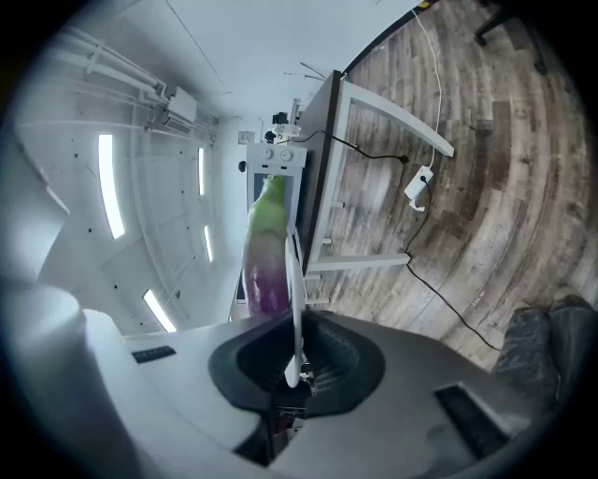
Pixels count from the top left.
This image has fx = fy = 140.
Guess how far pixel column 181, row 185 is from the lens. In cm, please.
302.0 cm

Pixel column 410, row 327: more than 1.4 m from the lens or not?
no

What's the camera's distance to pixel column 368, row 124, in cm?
113.3 cm

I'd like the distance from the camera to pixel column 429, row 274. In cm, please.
65.2 cm

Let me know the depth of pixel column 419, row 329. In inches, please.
25.5 in

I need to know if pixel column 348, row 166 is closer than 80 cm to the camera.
no

